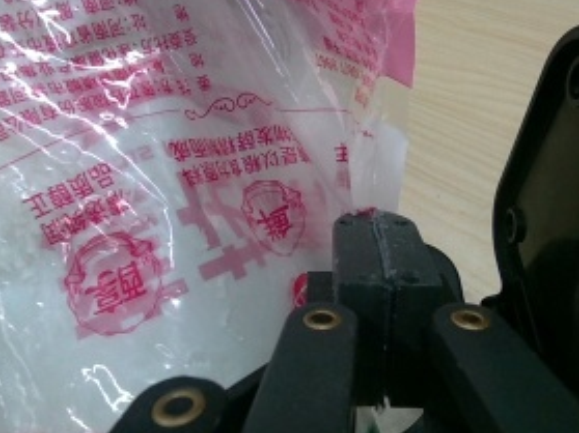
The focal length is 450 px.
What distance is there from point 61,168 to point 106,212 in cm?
1.8

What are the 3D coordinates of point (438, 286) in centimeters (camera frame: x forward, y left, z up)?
(8.0, -2.7, -1.3)

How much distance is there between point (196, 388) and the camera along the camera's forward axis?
0.061m

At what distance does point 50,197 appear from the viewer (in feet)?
0.426

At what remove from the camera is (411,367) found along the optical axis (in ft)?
0.262

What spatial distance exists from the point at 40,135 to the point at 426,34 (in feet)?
1.040

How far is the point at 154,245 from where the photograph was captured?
130 mm

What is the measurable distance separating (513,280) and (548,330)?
33 mm

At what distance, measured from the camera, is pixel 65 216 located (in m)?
0.129

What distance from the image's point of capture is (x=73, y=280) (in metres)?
0.128

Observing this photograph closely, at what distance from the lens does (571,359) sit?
8.0 cm

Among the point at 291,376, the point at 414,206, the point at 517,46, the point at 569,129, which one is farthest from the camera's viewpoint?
the point at 517,46

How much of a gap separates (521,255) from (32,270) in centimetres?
13.4

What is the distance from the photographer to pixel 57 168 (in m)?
0.132

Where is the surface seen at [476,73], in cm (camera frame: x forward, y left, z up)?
(31.6, -13.5, 10.4)

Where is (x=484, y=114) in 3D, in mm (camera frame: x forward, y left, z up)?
(290, -130, 68)

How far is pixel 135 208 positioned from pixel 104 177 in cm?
1.2

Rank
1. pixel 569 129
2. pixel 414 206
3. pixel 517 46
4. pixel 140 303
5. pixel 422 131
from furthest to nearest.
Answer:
pixel 517 46
pixel 422 131
pixel 414 206
pixel 140 303
pixel 569 129

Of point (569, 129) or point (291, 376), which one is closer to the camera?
point (291, 376)

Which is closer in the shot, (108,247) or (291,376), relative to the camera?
(291,376)

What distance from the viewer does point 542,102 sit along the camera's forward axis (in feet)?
0.323

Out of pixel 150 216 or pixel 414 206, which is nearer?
pixel 150 216
